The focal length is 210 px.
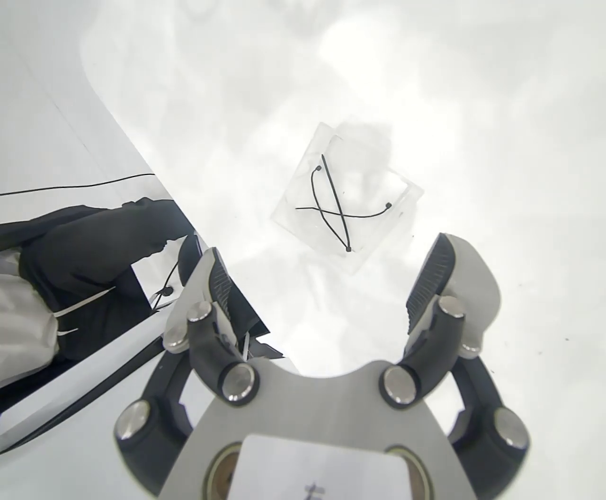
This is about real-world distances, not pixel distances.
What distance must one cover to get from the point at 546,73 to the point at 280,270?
0.916 feet

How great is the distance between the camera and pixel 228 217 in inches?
10.06

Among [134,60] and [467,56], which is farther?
[134,60]

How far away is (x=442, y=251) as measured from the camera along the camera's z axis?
89 millimetres

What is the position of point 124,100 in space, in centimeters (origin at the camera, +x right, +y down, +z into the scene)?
(-22.6, -15.3, 24.3)

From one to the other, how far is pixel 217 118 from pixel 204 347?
23.2 cm

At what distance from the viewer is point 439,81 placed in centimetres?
16.2

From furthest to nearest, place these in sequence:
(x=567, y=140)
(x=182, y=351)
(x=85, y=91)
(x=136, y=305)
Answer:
(x=85, y=91), (x=136, y=305), (x=567, y=140), (x=182, y=351)

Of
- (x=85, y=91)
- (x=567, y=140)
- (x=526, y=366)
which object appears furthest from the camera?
(x=85, y=91)

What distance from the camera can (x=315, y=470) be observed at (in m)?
0.043

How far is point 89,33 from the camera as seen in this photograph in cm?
22.7

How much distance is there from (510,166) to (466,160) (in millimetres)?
31

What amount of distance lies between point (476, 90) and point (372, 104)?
7.5cm

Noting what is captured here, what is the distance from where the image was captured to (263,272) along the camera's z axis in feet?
0.875

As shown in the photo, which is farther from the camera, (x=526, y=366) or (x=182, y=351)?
(x=526, y=366)

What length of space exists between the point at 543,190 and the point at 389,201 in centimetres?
11.3

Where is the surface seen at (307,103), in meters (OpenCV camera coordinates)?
(-0.012, -0.120, 0.193)

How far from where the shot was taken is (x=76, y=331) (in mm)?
604

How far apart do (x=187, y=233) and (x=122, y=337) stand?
1.590ft

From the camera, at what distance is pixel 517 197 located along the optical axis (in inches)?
6.64

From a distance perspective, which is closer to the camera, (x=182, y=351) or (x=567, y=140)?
(x=182, y=351)

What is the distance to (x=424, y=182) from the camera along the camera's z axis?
0.184m

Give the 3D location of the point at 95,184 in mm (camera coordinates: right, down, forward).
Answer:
(-1240, -269, 1160)
